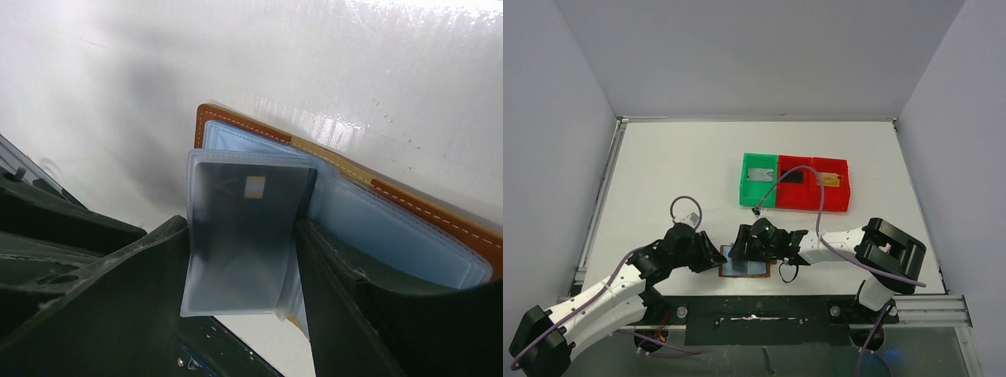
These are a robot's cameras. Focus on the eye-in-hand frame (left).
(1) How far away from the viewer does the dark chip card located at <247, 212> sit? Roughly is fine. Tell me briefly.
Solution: The camera sees the dark chip card located at <247, 212> at a depth of 0.14 meters.
